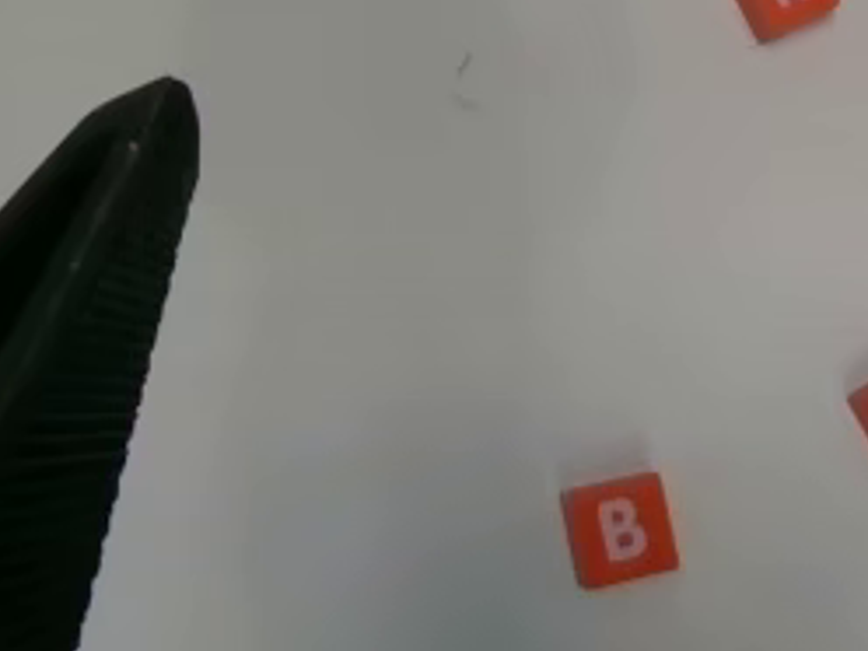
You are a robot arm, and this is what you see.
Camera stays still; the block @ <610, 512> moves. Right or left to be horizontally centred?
Left

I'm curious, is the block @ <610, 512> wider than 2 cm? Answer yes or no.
Yes

